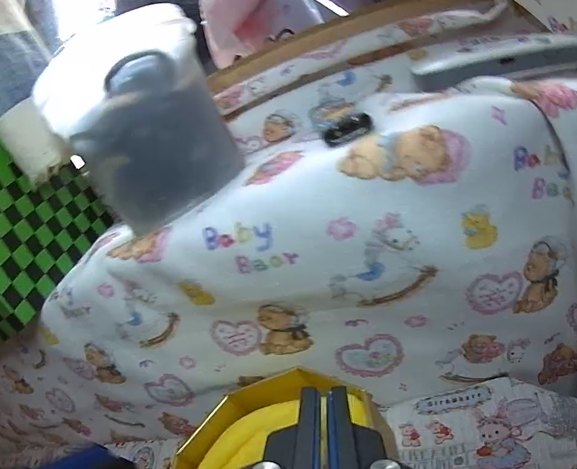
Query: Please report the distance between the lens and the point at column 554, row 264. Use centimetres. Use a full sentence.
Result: The point at column 554, row 264 appears at a camera distance of 14 cm.
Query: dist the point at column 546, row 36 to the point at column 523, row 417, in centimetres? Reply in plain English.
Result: Straight-line distance, the point at column 546, row 36 to the point at column 523, row 417: 21 cm.
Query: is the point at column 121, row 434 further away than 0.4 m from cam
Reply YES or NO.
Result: NO
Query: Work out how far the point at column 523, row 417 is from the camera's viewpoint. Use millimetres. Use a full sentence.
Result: Looking through the camera, the point at column 523, row 417 is about 145 mm away.
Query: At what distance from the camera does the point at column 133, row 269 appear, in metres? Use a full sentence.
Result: The range from the camera to the point at column 133, row 269 is 0.17 m.
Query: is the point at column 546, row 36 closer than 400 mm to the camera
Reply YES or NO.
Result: YES
